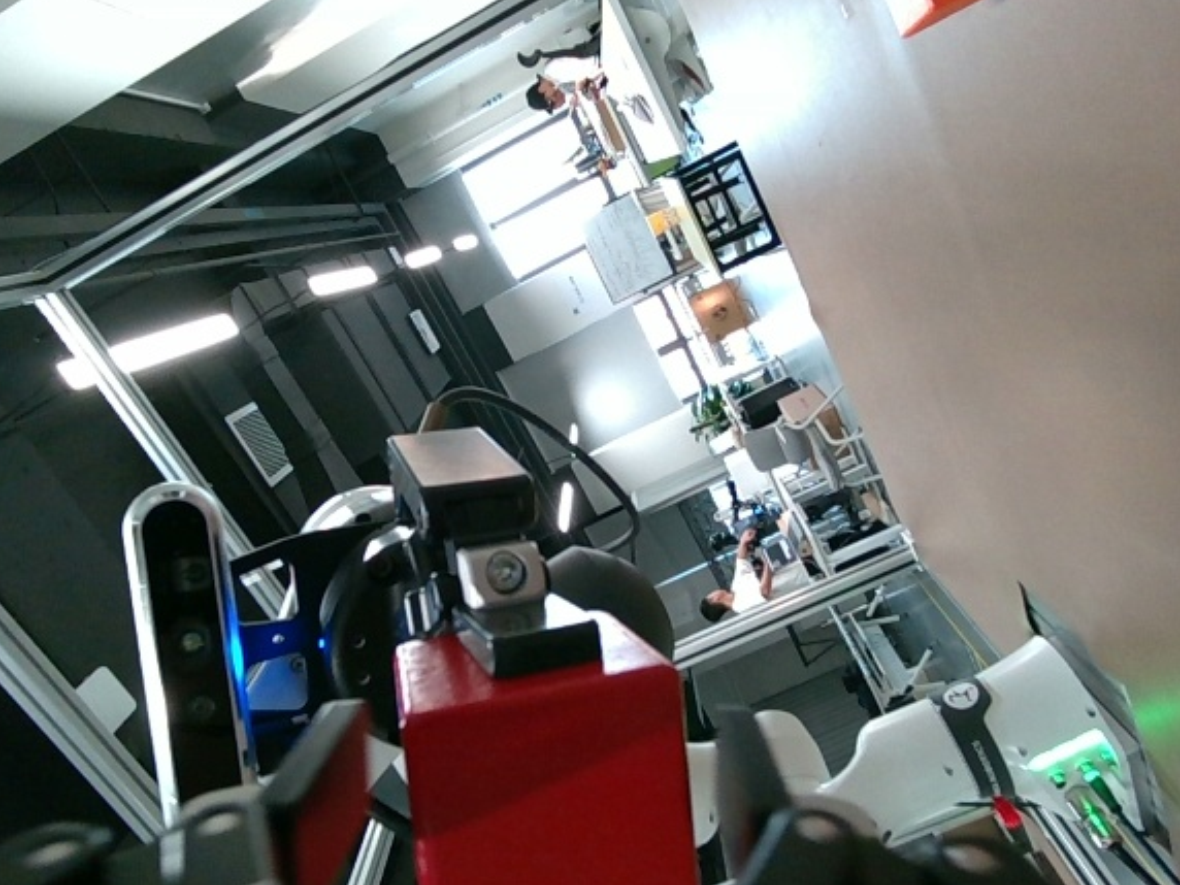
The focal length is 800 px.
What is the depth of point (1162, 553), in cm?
53.7
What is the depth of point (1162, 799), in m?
0.769
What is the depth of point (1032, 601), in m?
0.900
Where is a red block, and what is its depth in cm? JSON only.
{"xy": [549, 789], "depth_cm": 15.2}
